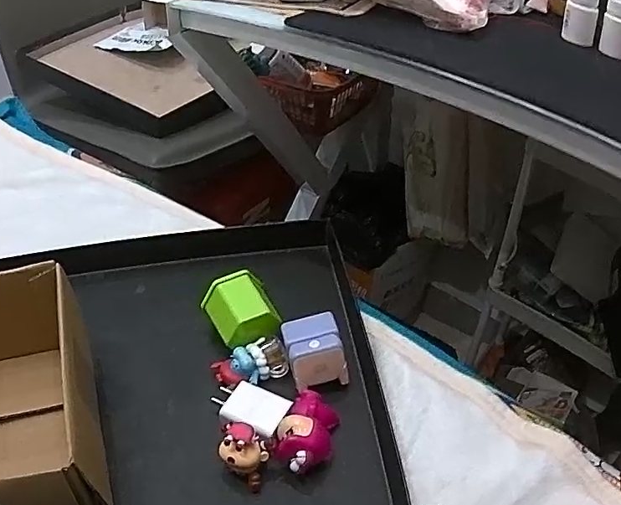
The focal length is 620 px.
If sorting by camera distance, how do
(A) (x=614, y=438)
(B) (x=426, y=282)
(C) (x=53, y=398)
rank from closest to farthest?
(C) (x=53, y=398)
(A) (x=614, y=438)
(B) (x=426, y=282)

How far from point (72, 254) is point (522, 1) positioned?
506mm

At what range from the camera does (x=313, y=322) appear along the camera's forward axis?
0.483m

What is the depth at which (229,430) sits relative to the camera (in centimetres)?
40.4

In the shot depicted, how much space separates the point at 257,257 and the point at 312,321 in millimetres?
129

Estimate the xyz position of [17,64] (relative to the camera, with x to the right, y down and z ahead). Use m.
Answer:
(-0.483, -0.340, 0.955)

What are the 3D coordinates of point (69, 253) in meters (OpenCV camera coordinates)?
(-0.225, -0.003, 0.558)

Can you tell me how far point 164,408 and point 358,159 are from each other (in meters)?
0.661

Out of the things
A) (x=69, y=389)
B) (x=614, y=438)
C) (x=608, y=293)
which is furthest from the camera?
(x=608, y=293)

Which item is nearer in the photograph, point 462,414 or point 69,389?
point 69,389

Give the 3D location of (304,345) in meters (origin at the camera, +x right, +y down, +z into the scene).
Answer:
(-0.004, 0.069, 0.461)

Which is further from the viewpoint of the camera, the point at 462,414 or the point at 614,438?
the point at 614,438

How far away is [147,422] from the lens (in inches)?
17.75

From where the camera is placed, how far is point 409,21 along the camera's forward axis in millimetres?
517

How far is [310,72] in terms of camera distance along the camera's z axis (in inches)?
33.46

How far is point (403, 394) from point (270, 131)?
1.429 feet

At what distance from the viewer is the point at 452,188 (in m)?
0.809

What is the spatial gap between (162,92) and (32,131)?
8.23 inches

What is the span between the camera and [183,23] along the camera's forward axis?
589 mm

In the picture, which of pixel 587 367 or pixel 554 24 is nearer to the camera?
pixel 554 24

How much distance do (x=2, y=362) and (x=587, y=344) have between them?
0.700 m

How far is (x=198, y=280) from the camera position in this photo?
0.568 m

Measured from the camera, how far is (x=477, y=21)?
49.1 centimetres
